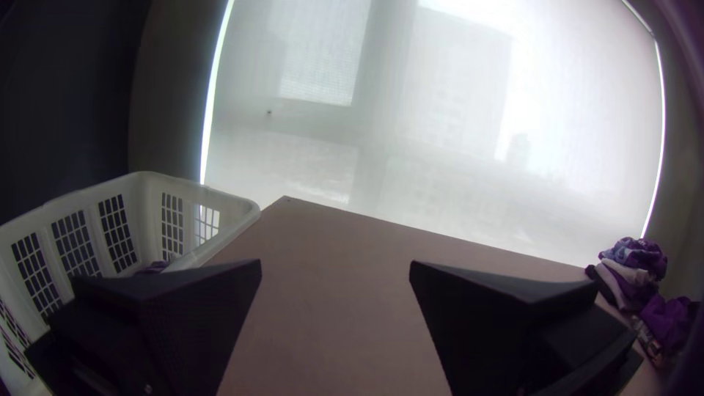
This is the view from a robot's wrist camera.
> When you look at this picture and think about how far things are from the camera, which would you say is nearer, the spot at (x=451, y=31) or the spot at (x=174, y=171)?
the spot at (x=451, y=31)
> From the camera, how far is the spot at (x=372, y=314)? Use metres.
0.275m
> Find the depth of the spot at (x=384, y=360). Use metres.
0.211m
> how about the spot at (x=267, y=135), is it farther than 0.41m from the camera
Write 1 for yes and 0 for no.
1
> From where the camera stands, is the spot at (x=538, y=267) or the spot at (x=384, y=343) closer?
the spot at (x=384, y=343)
> distance from the spot at (x=267, y=135) to the spot at (x=174, y=171)? Use metres.
0.461m
